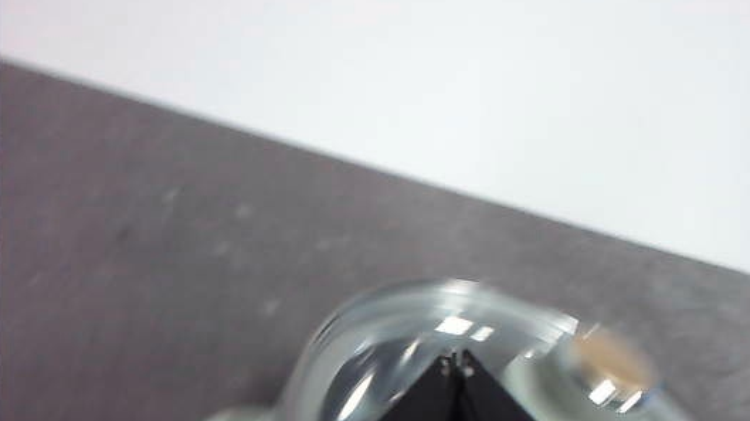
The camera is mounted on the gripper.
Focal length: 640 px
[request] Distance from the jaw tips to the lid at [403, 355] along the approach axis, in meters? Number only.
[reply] 0.188
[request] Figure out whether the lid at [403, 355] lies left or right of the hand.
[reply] left
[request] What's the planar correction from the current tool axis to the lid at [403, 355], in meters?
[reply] left 0.028, down 0.107
